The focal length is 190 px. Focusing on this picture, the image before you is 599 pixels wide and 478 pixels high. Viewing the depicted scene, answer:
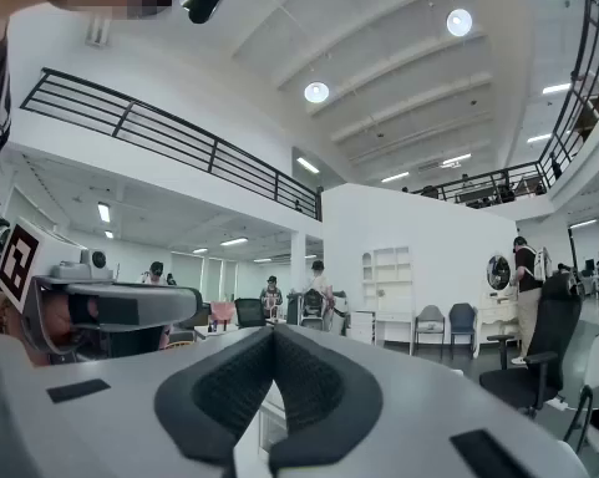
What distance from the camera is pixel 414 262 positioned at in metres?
2.970

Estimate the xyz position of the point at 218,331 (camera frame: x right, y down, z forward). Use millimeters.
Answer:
(-1189, 1412, 2504)

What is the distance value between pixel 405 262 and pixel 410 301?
0.672m

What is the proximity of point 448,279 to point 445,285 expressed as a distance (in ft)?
0.371

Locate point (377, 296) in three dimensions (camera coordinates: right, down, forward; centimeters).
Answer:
(141.0, 103.3, 320.8)

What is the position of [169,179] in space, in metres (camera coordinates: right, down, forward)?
(-1.635, -0.752, 1.988)

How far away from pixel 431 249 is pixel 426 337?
1.431 m

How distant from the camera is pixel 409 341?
9.019 ft

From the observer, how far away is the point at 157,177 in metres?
1.865

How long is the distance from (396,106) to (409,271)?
326.5 centimetres

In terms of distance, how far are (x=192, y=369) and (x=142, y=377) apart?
1.9 centimetres

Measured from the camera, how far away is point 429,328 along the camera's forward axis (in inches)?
101.69

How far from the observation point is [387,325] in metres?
3.021

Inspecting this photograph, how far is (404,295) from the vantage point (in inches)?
116.42

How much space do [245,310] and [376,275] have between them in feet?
7.654

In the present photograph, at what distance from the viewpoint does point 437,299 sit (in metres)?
2.604

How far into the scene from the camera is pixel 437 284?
104.64 inches

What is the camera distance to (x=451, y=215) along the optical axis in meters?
2.770
